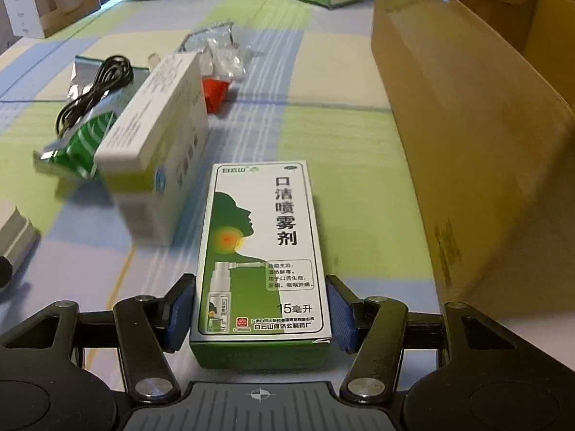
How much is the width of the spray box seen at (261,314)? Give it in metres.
0.048 m.
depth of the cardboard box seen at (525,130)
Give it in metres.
0.098 m.
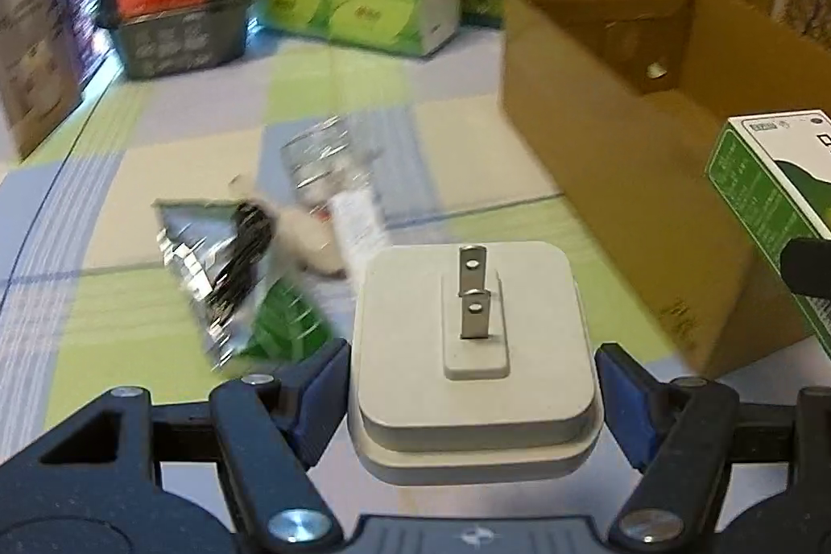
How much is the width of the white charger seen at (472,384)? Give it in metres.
0.054 m.
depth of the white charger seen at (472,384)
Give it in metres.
0.128 m.
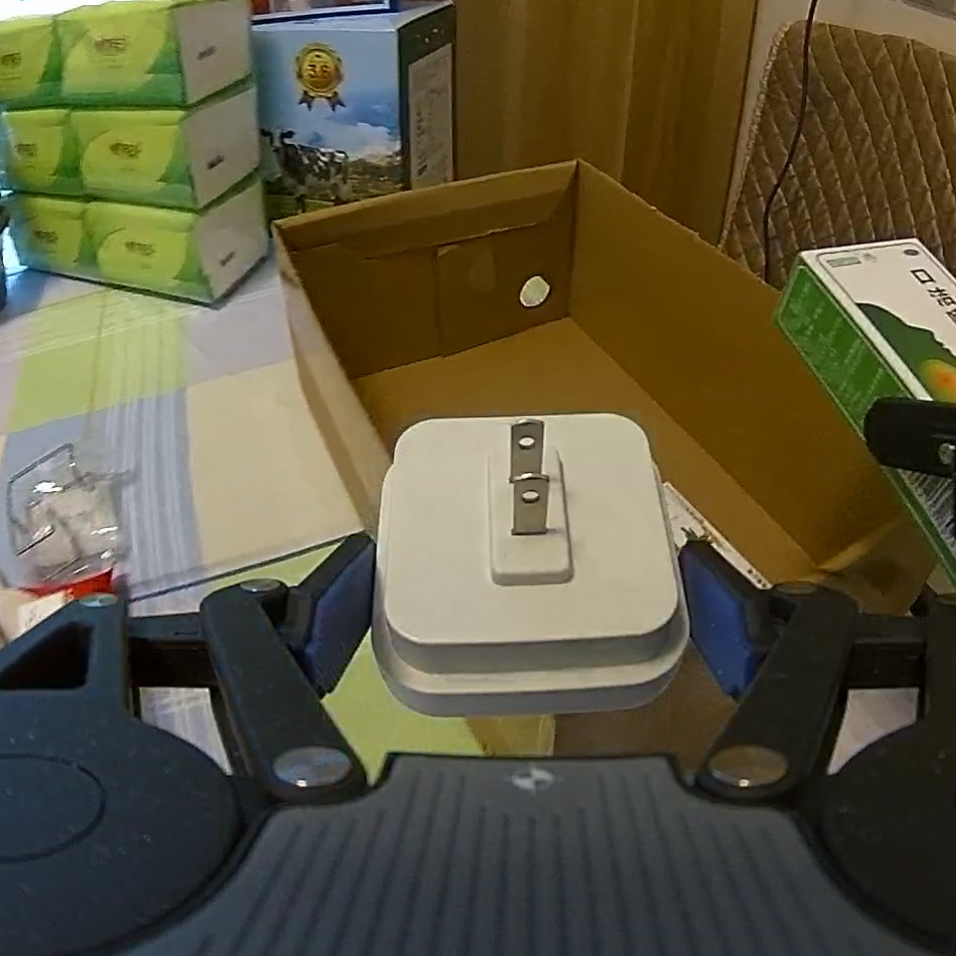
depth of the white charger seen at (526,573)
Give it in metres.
0.127 m.
